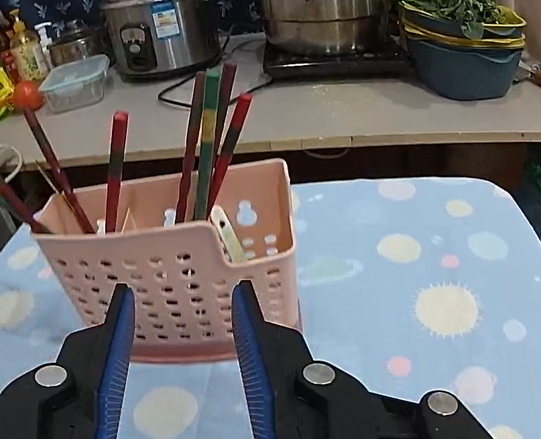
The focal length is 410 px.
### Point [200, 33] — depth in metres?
Depth: 0.807 m.

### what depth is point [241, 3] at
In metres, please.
I'd say 1.002 m.

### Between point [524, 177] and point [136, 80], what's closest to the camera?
Going with point [524, 177].

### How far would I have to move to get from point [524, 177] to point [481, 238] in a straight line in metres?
Somewhere around 0.458 m.

